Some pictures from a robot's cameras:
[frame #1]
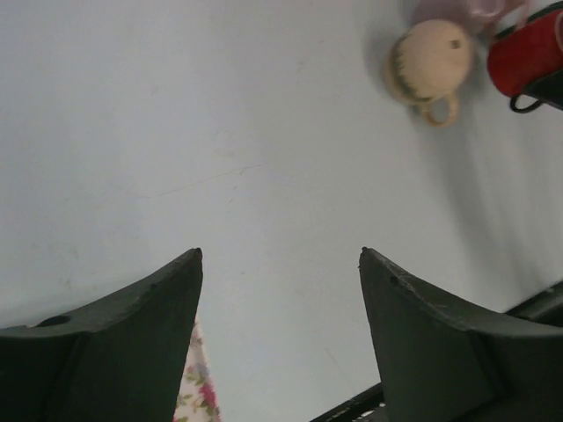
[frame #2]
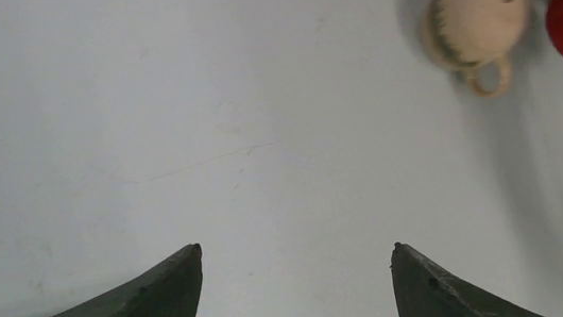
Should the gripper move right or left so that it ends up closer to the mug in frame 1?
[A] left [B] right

[B]

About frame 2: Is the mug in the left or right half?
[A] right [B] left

[A]

